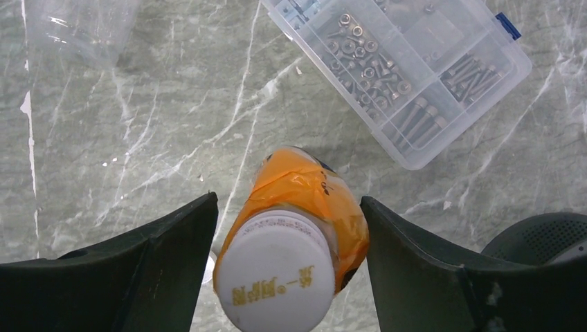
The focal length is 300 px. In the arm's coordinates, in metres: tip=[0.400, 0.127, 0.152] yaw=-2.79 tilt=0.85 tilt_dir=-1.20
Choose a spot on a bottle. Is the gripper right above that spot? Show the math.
Bottle: pixel (292, 255)
Where the gripper would land: (287, 202)
Error right in the image: about 0.005 m
Error up in the image: about -0.008 m
Image right, in the arm's axes = (cos(yaw), sin(yaw)) = (cos(-2.79), sin(-2.79)) = (-0.939, -0.344)
Image up, in the arm's axes = (-sin(yaw), cos(yaw)) = (0.344, -0.939)
Move = error right * image right + error up * image up = 0.005 * (-0.939, -0.344) + (-0.008) * (0.344, -0.939) = (-0.007, 0.006) m
New position = tip + move = (0.400, 0.127) + (-0.007, 0.006) = (0.393, 0.133) m
Distance to move = sqrt((-0.007)^2 + 0.006^2) = 0.009 m
Lined up (within 0.02 m)? 0.009 < 0.02, so yes
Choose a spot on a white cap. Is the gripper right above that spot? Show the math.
White cap: pixel (275, 263)
Where the gripper would land: (287, 202)
Error right in the image: about 0.000 m
Error up in the image: about -0.011 m
Image right, in the arm's axes = (cos(yaw), sin(yaw)) = (cos(-2.79), sin(-2.79)) = (-0.939, -0.344)
Image up, in the arm's axes = (-sin(yaw), cos(yaw)) = (0.344, -0.939)
Move = error right * image right + error up * image up = 0.000 * (-0.939, -0.344) + (-0.011) * (0.344, -0.939) = (-0.004, 0.010) m
New position = tip + move = (0.400, 0.127) + (-0.004, 0.010) = (0.396, 0.137) m
Distance to move = sqrt((-0.004)^2 + 0.010^2) = 0.011 m
Lined up (within 0.02 m)? 0.011 < 0.02, so yes
